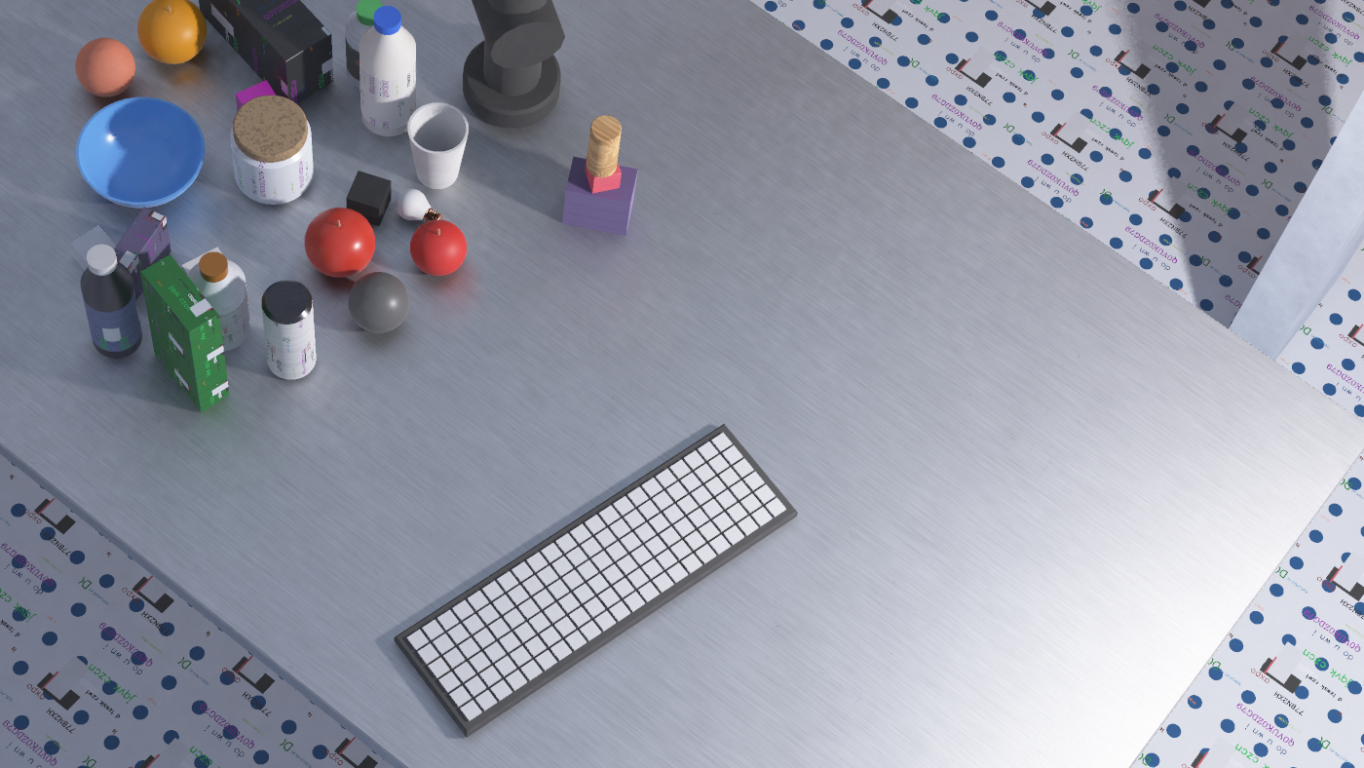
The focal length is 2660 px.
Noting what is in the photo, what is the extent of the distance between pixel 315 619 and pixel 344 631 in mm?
33

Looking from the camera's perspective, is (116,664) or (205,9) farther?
(116,664)

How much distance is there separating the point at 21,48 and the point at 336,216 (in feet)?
1.494

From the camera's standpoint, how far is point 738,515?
2.844 m

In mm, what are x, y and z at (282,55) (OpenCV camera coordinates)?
(-446, -367, 2968)

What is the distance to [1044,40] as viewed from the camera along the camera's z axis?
14.273 feet

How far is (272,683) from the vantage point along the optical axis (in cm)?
371.6

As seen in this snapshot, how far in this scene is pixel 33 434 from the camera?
2831mm

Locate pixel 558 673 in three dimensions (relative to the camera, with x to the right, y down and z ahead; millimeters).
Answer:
(-127, 300, 2750)

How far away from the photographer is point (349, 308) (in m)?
2.897

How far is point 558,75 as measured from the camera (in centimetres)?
306.4

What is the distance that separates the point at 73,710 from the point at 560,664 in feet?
3.861

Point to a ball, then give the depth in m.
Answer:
(105,67), 2.981 m

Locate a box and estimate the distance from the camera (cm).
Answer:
(143, 245), 286.6 cm

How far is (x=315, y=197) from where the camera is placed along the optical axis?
2.998 meters

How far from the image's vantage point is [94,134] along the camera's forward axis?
9.756 feet

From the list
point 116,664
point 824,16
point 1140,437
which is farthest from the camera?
point 824,16

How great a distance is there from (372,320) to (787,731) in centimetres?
63.0
